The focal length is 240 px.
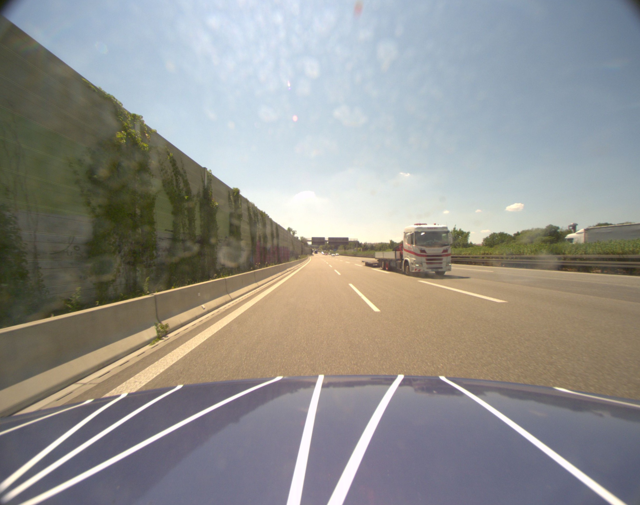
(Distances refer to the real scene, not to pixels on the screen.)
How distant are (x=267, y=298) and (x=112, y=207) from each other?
550cm

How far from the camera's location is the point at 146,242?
22.5 feet

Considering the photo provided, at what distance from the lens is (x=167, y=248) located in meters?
8.02

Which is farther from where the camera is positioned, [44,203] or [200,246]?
[200,246]

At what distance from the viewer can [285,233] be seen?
3464 centimetres

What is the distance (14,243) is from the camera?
402 cm

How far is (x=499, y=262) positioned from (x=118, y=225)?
27970 millimetres

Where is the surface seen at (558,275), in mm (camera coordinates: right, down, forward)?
(15205, 1512, 14885)

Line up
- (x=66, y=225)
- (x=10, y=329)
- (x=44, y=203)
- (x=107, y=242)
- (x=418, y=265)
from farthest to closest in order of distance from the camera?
1. (x=418, y=265)
2. (x=107, y=242)
3. (x=66, y=225)
4. (x=44, y=203)
5. (x=10, y=329)

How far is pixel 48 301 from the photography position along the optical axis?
4492mm

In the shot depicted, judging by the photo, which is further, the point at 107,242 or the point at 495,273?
the point at 495,273

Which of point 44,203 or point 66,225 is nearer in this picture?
point 44,203

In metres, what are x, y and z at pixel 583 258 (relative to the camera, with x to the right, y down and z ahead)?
(17.60, 0.44, 15.58)

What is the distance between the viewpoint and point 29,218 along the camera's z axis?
4.24 meters

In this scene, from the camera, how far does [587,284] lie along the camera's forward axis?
36.8ft

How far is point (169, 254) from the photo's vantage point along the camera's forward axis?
800cm

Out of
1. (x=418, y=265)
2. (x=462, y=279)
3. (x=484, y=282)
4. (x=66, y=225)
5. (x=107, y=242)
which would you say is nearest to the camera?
(x=66, y=225)

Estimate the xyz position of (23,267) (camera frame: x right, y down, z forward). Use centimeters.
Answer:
(-515, 26, 412)

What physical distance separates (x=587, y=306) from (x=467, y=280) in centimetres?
683

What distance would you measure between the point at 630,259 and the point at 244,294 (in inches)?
828

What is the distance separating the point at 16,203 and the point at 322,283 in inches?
447

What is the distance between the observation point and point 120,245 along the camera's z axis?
6.12 metres

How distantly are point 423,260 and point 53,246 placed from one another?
17.8m
